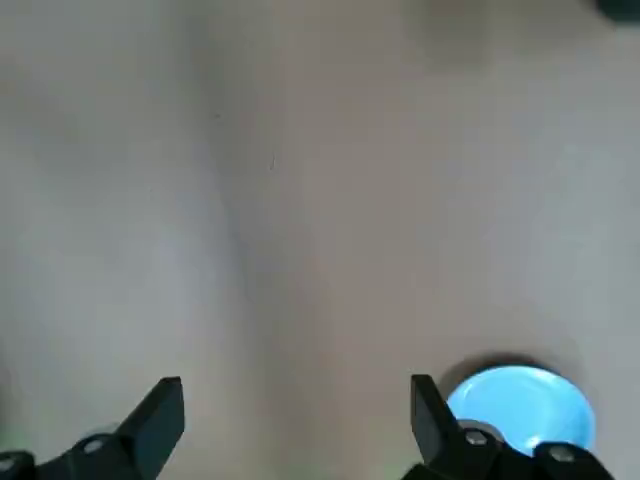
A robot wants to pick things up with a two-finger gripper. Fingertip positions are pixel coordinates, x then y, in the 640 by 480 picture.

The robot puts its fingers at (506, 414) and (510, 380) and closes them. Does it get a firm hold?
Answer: No

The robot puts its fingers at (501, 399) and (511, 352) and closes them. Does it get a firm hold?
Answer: Yes

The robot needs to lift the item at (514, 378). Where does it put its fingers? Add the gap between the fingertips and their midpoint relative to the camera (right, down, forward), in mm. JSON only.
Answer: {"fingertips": [[514, 389], [518, 354]], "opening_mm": 57, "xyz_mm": [276, 184, 542]}

